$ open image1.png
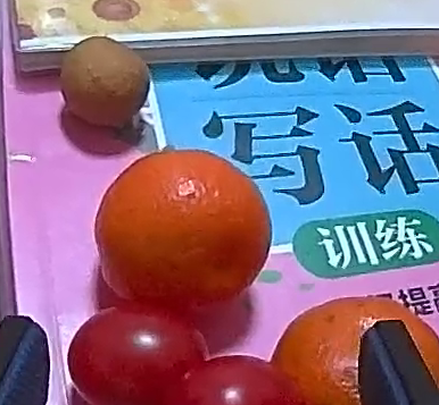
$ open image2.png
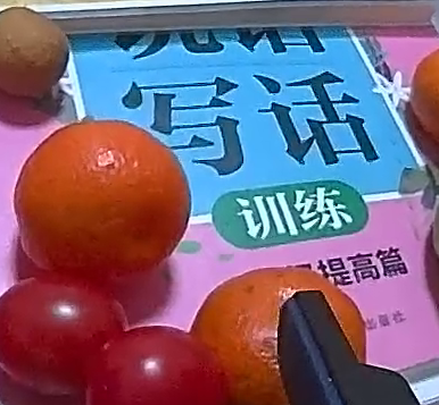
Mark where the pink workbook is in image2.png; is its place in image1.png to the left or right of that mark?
right
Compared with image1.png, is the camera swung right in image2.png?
yes
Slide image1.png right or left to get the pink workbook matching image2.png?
left
